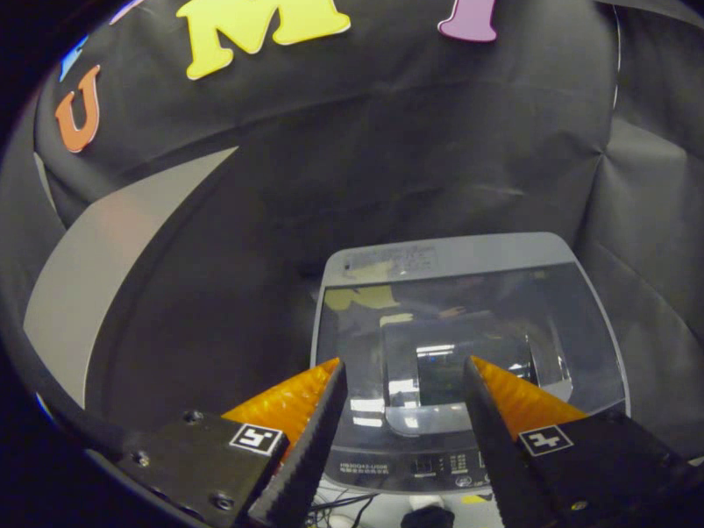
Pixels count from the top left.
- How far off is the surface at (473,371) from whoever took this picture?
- Around 12.4 cm
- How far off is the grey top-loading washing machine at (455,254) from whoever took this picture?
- Around 34.7 cm
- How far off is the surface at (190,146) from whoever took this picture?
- Around 49.8 cm
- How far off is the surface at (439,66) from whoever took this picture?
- Around 38.6 cm
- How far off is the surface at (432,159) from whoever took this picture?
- Around 55.0 cm
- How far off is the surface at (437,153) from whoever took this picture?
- Around 53.7 cm
